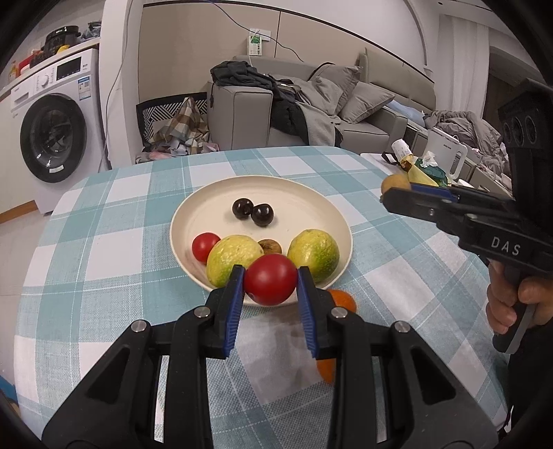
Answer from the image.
Judging by eye, the cream plate at (300, 208) is 28cm from the camera.
Edge to edge, the red tomato at (271, 278) spans 3cm.
In this image, the depth of the teal checked cloth at (104, 268) is roughly 17cm.
The 3D distance between the red tomato at (271, 278) and the cream plate at (300, 208) comes to 19cm.
